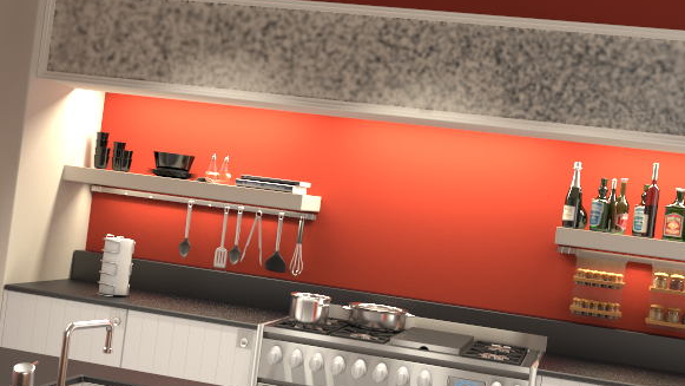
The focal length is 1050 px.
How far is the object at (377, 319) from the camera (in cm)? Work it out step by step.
Endpoints: (348, 306), (413, 317)
True size ≈ 33.4 cm
Size in pixels = sqrt((413 - 348)^2 + (317 - 306)^2) = 66 px
Depth = focal length * true size / size in pixels = 1050 * 33.4 / 66 = 531.4 cm
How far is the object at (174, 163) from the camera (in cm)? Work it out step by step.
Endpoints: (154, 154), (193, 161)
True size ≈ 22.2 cm
Size in pixels = sqrt((193 - 154)^2 + (161 - 154)^2) = 40 px
Depth = focal length * true size / size in pixels = 1050 * 22.2 / 40 = 582.8 cm
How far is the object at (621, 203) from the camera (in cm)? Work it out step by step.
Endpoints: (627, 178), (616, 233)
True size ≈ 27.4 cm
Size in pixels = sqrt((627 - 616)^2 + (233 - 178)^2) = 56 px
Depth = focal length * true size / size in pixels = 1050 * 27.4 / 56 = 513.8 cm
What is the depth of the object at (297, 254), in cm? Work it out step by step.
Endpoints: (299, 218), (298, 275)
True size ≈ 31.3 cm
Size in pixels = sqrt((299 - 298)^2 + (275 - 218)^2) = 57 px
Depth = focal length * true size / size in pixels = 1050 * 31.3 / 57 = 576.6 cm
